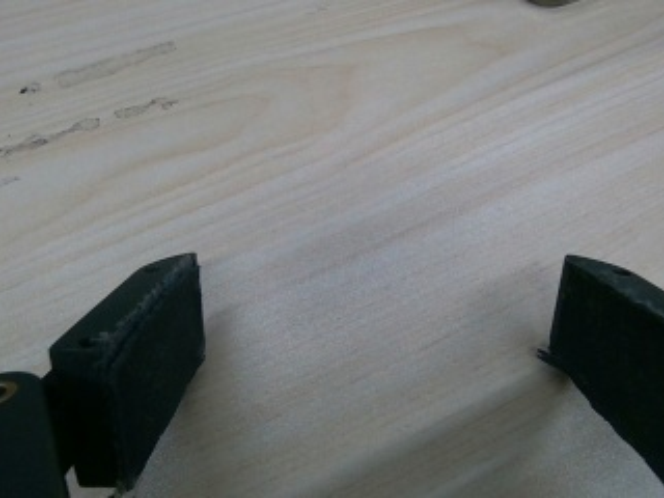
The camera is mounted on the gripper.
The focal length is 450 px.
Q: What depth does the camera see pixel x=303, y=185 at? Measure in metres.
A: Roughly 0.129 m
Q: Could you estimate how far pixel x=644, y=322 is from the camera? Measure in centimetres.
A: Roughly 6.5 cm
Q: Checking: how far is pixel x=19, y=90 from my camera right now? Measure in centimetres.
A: Roughly 14.9 cm
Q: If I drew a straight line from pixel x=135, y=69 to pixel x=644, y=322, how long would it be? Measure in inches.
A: Roughly 6.3 in
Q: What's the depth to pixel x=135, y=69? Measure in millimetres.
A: Roughly 153 mm
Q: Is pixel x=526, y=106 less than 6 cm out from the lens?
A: No
